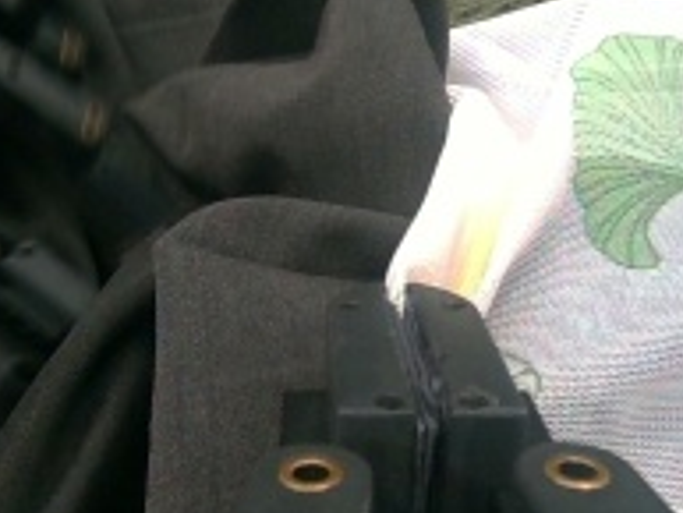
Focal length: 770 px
Depth of the spot at (483, 281) from the viewer?
15.4 centimetres.

Camera distance of the spot at (571, 458)?
7.2 centimetres.

distance camera the spot at (383, 447)
7.9 centimetres.

Straight-line distance, the spot at (483, 281) to the spot at (93, 401)?
8.4 centimetres.

How much more depth does the spot at (398, 97) have than the spot at (281, 302)?
4.3 centimetres.

